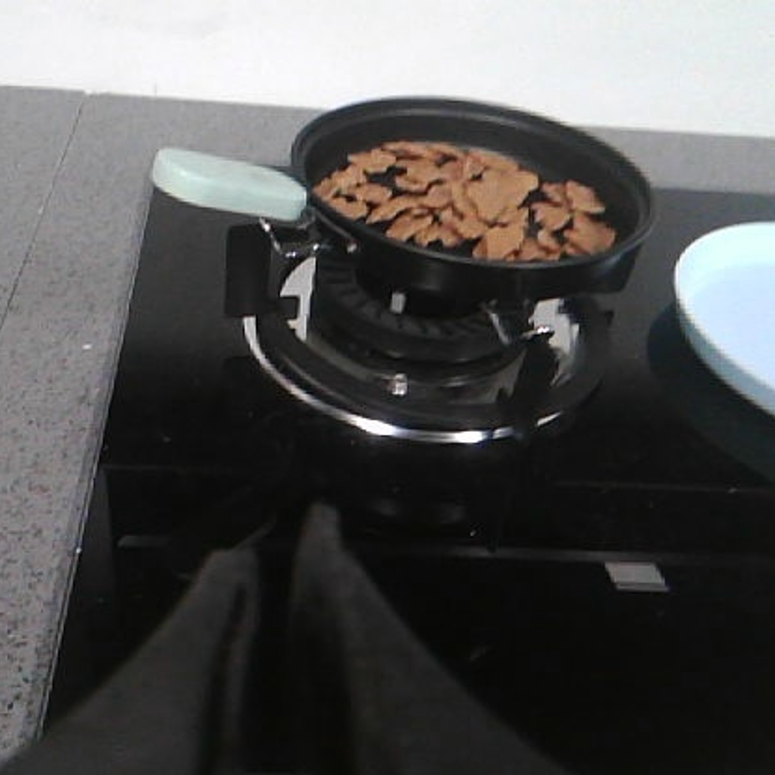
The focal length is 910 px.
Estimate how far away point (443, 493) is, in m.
0.38
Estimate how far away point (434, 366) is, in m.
0.42
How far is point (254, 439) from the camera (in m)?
0.40
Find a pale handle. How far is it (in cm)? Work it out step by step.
Location: (202, 178)
Edge pixels: (152, 167), (304, 203)
Size in the image = sqrt((304 - 152)^2 + (203 - 167)^2) = 156 px
Real size: about 6.1 cm
Distance = focal length * real size / size in the image = 910 * 6.1 / 156 = 35.6 cm
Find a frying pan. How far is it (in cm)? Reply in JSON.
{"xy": [549, 148], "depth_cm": 46.7}
